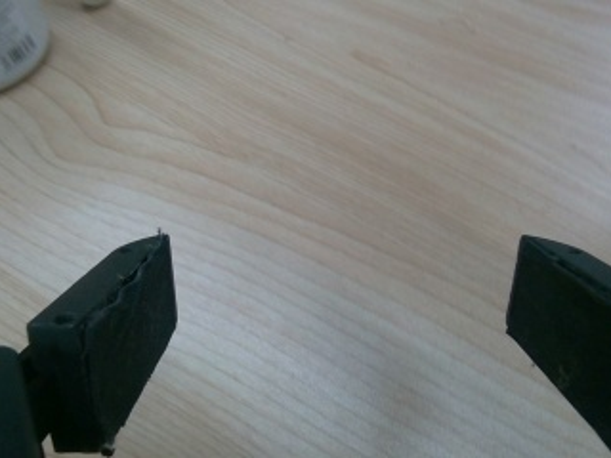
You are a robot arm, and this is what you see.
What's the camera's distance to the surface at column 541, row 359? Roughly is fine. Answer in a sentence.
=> The z-distance from the camera to the surface at column 541, row 359 is 9 centimeters.
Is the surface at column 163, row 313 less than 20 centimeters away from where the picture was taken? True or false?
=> true
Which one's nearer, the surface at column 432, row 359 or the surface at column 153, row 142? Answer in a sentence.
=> In the comparison between the surface at column 432, row 359 and the surface at column 153, row 142, the closer to the camera is the surface at column 432, row 359.
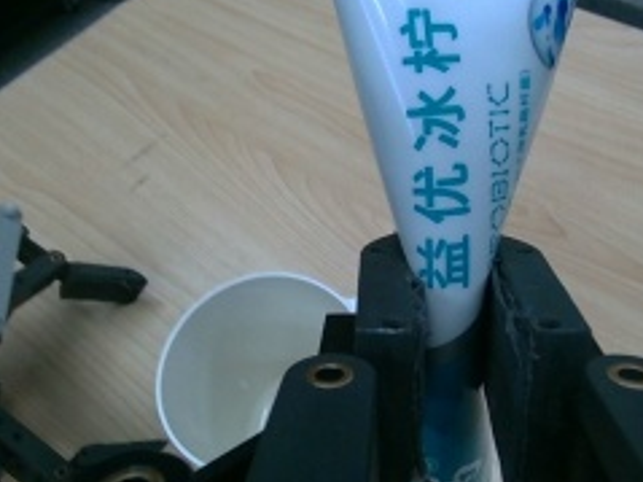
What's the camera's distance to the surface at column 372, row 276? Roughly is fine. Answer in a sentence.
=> The z-distance from the camera to the surface at column 372, row 276 is 9 centimeters.
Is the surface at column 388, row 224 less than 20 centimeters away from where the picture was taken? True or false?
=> false
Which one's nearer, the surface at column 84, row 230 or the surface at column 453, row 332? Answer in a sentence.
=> In the comparison between the surface at column 84, row 230 and the surface at column 453, row 332, the closer to the camera is the surface at column 453, row 332.
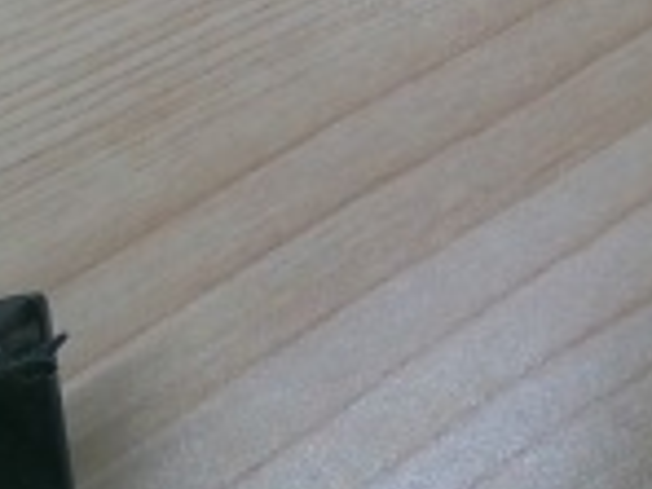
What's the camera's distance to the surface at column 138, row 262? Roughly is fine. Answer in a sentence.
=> The z-distance from the camera to the surface at column 138, row 262 is 11 centimeters.
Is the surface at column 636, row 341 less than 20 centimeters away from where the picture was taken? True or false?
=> true
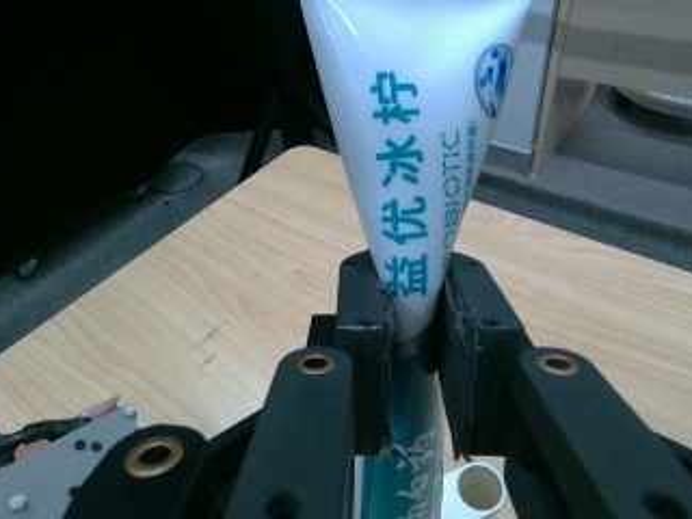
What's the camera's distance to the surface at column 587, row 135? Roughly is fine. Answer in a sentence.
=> The z-distance from the camera to the surface at column 587, row 135 is 165 centimeters.
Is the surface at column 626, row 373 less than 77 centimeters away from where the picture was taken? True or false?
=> true
